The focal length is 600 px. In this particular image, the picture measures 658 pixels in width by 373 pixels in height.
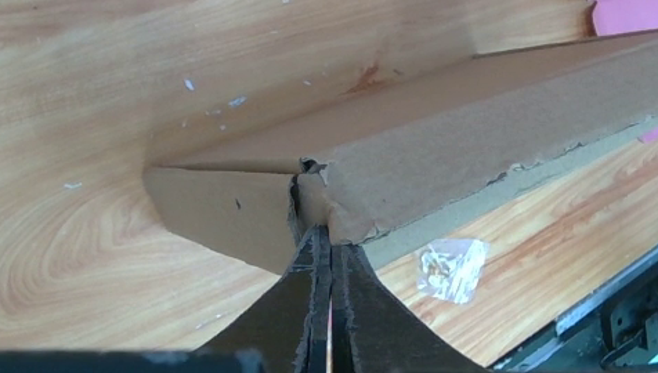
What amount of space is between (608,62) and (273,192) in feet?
0.405

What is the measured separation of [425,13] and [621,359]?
315mm

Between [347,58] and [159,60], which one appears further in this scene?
[347,58]

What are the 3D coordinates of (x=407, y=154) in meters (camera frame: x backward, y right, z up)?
(-0.152, 0.020, 0.008)

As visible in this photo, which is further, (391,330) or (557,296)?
(557,296)

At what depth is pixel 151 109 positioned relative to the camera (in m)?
0.253

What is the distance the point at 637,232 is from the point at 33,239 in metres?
0.428

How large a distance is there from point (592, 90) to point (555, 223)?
0.243 m

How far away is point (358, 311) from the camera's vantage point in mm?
93

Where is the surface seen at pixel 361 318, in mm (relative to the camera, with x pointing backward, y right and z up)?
(-90, 5, -20)

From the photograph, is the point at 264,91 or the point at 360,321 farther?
the point at 264,91

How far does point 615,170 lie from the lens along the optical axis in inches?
17.38

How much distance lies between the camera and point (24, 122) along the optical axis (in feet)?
0.748

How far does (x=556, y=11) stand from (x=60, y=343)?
342 millimetres

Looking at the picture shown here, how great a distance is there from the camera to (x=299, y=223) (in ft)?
0.494

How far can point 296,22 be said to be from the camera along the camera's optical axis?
284 mm

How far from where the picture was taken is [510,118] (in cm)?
16.8

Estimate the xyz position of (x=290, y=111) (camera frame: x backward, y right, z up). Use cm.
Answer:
(-28.9, -1.8, 3.7)

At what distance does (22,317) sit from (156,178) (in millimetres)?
75

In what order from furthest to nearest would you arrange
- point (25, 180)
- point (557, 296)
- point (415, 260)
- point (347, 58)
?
point (557, 296) → point (415, 260) → point (347, 58) → point (25, 180)

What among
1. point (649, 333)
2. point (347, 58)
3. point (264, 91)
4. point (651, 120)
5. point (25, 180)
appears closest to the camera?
point (651, 120)

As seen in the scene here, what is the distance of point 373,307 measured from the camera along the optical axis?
0.095m

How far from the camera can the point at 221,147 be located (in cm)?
25.3
